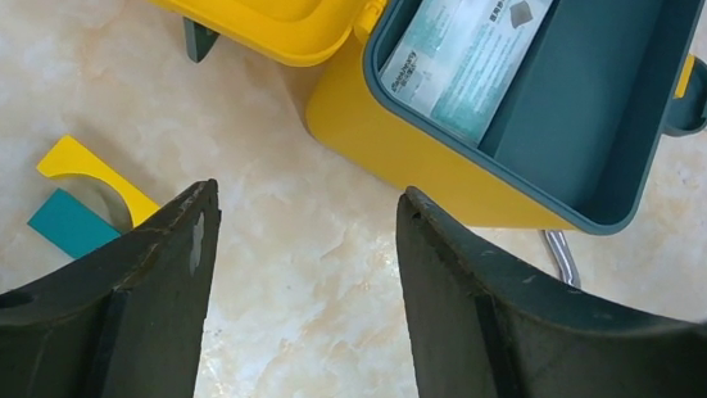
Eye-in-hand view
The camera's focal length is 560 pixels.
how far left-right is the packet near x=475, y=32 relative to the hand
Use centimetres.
Right by 8.5 centimetres.

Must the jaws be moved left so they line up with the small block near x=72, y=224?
Yep.

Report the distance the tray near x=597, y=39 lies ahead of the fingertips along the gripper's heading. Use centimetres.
15.7 centimetres.

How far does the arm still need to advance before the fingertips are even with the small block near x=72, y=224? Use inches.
2.8 inches.

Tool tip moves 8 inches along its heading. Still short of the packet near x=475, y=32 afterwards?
Nope.

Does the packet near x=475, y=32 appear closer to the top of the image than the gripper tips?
Yep.

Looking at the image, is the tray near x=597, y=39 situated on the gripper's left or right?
Right.

